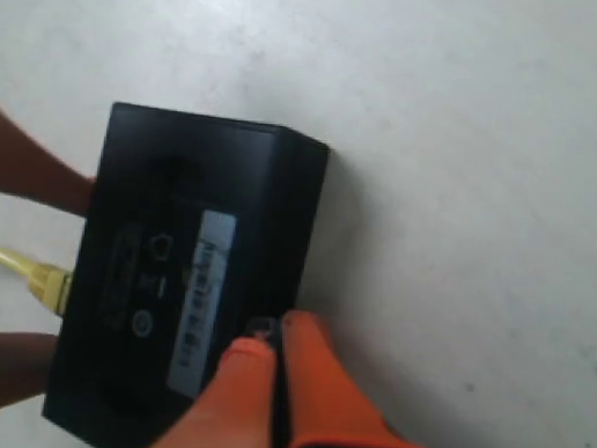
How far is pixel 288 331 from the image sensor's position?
0.105 meters

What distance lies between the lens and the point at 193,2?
15.9 centimetres

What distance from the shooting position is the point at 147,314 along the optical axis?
0.415ft

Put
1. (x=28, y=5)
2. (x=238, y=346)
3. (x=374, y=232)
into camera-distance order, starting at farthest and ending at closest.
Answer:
1. (x=28, y=5)
2. (x=374, y=232)
3. (x=238, y=346)

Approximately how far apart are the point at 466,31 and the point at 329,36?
33mm

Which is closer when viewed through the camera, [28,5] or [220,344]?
[220,344]

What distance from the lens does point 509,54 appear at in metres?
0.114

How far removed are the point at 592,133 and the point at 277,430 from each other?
3.04 inches

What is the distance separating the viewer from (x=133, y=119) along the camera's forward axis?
0.442 ft

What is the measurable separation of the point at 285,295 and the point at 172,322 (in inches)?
0.99

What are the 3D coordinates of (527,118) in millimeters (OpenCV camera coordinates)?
(44, -20, 112)

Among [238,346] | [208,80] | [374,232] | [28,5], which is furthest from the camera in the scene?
[28,5]

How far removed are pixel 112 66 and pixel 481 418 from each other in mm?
141

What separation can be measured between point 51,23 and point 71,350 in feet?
0.385

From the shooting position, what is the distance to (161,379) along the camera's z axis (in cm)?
12.3

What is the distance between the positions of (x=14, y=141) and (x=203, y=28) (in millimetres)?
63

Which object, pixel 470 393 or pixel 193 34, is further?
pixel 193 34

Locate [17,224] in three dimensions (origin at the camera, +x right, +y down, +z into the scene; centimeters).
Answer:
(-9.5, 0.0, 19.2)

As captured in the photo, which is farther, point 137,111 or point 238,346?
point 137,111

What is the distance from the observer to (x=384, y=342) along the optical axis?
0.123 m

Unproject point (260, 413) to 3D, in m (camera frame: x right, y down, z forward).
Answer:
(-0.005, 0.026, 0.080)

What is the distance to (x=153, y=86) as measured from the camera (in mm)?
165

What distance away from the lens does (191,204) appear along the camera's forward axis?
0.404 ft
